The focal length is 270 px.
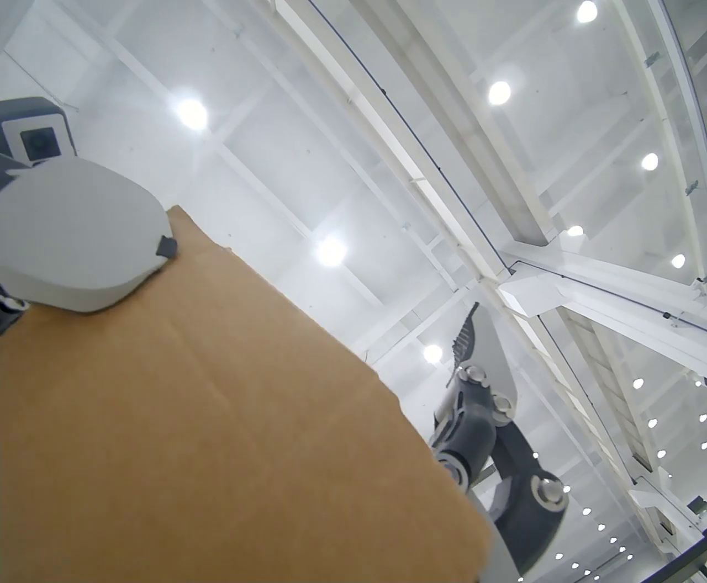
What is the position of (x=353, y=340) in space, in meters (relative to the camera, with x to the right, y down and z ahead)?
(0.266, 1.116, 7.020)

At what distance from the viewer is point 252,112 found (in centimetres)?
558.3

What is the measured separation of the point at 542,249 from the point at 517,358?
3119 millimetres

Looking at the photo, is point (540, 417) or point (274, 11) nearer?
point (274, 11)

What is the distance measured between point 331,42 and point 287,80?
6.178ft

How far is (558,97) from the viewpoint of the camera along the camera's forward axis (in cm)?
495.8

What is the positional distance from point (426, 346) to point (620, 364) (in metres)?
3.851

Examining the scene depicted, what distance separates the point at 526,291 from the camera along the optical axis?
463.3 cm

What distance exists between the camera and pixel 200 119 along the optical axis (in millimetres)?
5560

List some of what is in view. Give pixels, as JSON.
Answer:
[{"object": "carton", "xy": [193, 414]}]

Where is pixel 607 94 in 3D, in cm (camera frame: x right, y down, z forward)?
(555.7, -431.3, 490.5)

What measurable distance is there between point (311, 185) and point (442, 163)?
2887mm

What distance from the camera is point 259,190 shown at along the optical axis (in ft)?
19.991

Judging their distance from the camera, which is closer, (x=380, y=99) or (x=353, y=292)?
(x=380, y=99)

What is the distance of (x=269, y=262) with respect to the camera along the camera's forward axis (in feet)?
21.760

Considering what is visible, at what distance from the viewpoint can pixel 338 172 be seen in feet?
19.665

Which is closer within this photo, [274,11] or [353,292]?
[274,11]

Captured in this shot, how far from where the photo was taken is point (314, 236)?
21.077 feet
